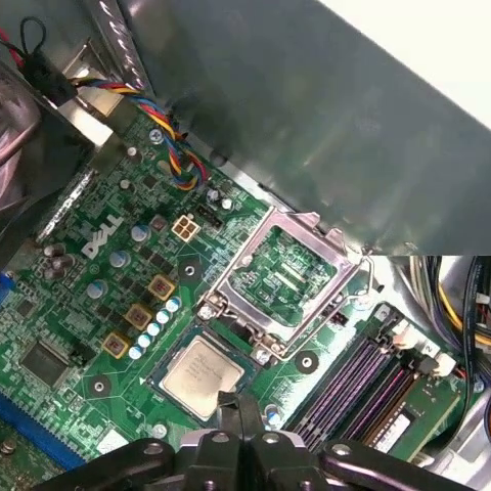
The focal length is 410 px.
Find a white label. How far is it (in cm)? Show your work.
Position in the image: (105, 230)
Opposite edges: (86, 255), (116, 217)
Span in pixels = √((116 − 86)² + (255 − 217)²) = 48 px
Real span ≈ 2.5 cm
Distance = focal length × real span / span in pixels = 410 × 2.5 / 48 = 21.4 cm
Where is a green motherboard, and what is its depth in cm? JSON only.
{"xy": [98, 347], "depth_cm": 20.7}
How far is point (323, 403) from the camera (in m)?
0.202
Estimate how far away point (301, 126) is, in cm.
11.4
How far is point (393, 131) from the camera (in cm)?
8.4
